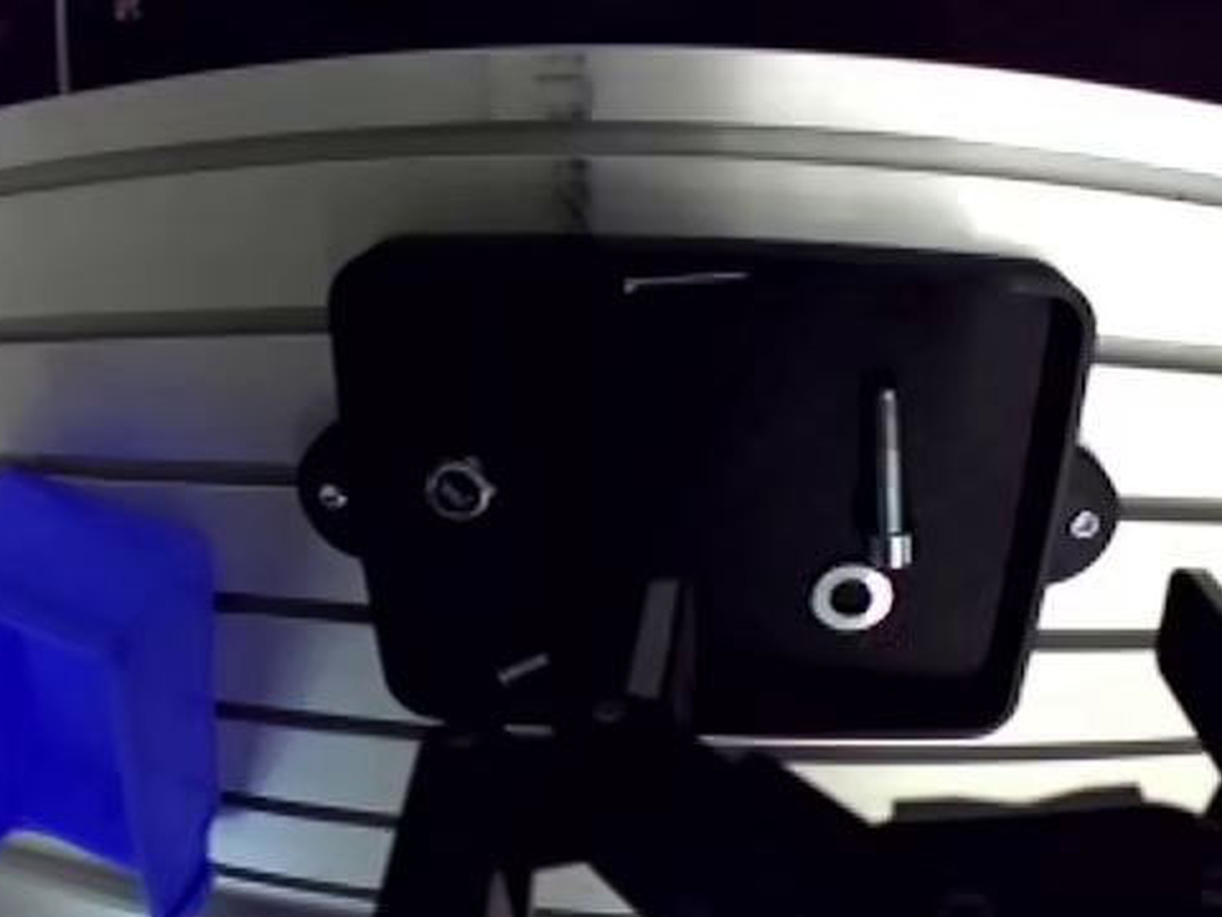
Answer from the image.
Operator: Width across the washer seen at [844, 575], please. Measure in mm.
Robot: 24
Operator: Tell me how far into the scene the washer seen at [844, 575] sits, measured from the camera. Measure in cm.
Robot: 28.5
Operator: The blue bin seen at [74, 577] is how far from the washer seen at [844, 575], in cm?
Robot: 23.5
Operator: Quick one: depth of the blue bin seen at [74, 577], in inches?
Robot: 9.5
